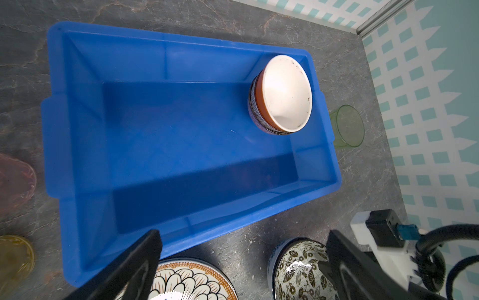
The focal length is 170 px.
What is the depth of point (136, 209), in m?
0.245
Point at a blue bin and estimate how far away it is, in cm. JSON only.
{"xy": [160, 156], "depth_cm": 27.0}
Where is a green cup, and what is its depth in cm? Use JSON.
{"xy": [346, 121], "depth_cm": 33.5}
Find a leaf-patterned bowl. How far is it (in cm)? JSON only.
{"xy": [298, 266], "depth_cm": 26.1}
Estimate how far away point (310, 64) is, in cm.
31.1
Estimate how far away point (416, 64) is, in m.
0.506
